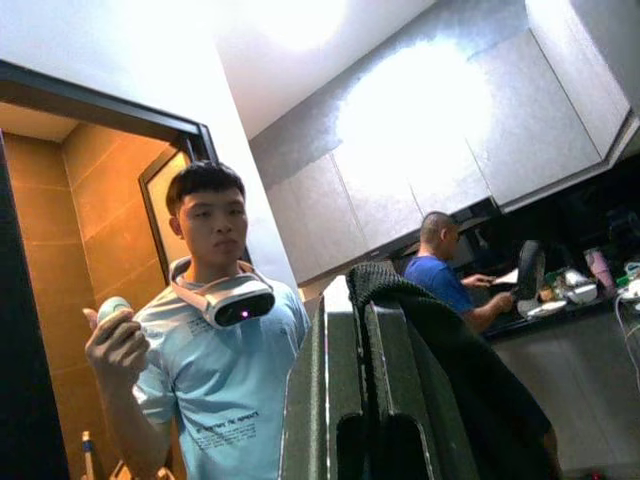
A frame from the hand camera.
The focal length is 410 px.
depth from camera for the light blue shirt located at column 216, row 371
A. 31.7 inches B. 47.7 inches
Answer: A.
What's the straight distance from the spot at column 119, row 316 over to the light blue shirt located at column 216, row 371?
A. 9.9 inches B. 6.6 inches
Answer: A.
The spot at column 119, row 316 is it farther from camera than the spot at column 206, row 366?
A. No B. Yes
Answer: A.
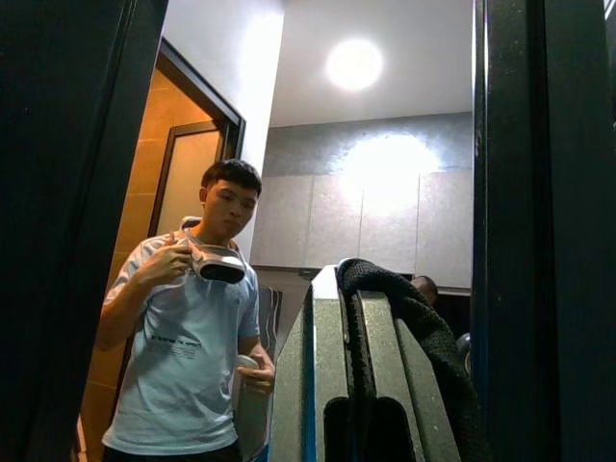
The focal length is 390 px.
depth from camera for the person located at column 188, row 346
A. 42.6 inches B. 88.0 inches C. 20.6 inches D. 10.0 inches
Answer: A.
What's the straight distance from the spot at column 122, row 275 over to the person located at column 188, row 346?
A. 19.3 inches B. 10.5 inches C. 35.6 inches D. 5.7 inches
Answer: B.
The spot at column 122, row 275 is it farther from camera than the spot at column 402, row 414?
A. Yes B. No
Answer: A.
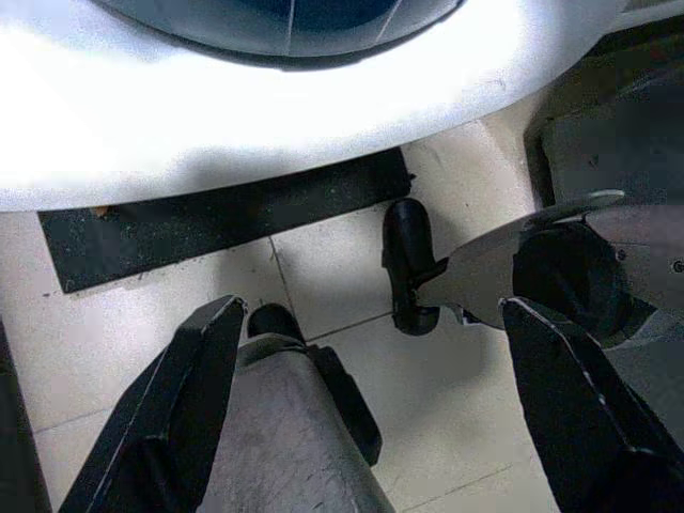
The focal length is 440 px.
depth from camera for the black mat located at column 215, row 219
A. 11.4 inches B. 23.3 inches
Answer: B.
What's the straight distance from the spot at column 668, row 93 over to the black mat located at column 215, row 219?
A. 45.4 inches B. 21.7 inches C. 10.4 inches
Answer: B.
The spot at column 416, row 426 is it farther from camera than the spot at column 668, row 93?
A. Yes B. No
Answer: A.
